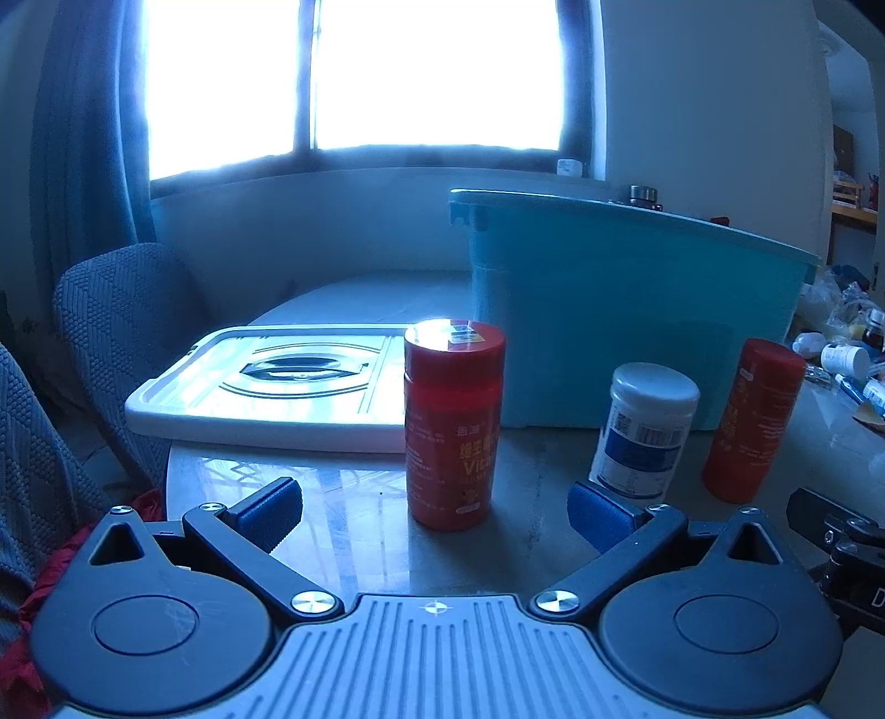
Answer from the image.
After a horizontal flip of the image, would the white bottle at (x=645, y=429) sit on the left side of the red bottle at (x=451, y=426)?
yes
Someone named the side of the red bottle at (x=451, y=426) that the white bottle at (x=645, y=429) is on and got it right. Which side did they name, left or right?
right
